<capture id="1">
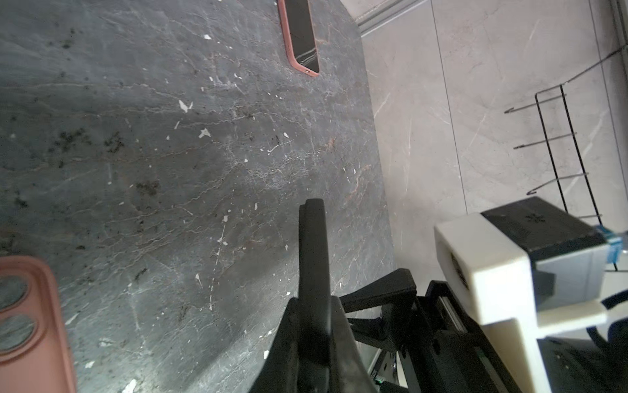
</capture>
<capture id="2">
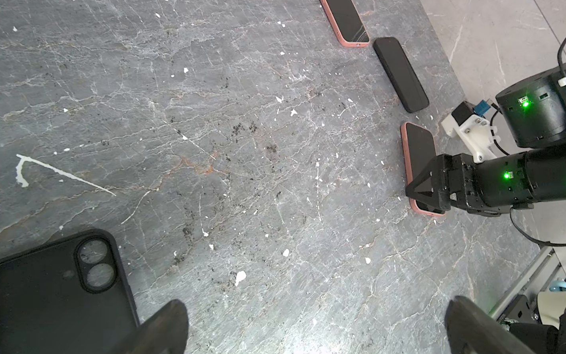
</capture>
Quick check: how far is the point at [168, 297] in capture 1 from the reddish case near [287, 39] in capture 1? 0.315 metres
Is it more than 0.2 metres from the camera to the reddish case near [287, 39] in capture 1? Yes
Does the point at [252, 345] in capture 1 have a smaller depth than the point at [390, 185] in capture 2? Yes
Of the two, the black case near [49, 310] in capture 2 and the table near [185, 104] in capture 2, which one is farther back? The table
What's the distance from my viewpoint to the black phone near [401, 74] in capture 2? 0.479 metres
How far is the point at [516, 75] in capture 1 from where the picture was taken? 0.488 metres
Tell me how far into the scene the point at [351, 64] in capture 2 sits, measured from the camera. 0.440 metres
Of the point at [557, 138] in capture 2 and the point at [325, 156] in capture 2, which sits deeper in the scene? The point at [325, 156] in capture 2
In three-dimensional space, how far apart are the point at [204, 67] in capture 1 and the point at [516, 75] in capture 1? 0.640 metres
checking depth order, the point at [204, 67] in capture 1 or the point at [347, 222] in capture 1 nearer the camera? The point at [204, 67] in capture 1
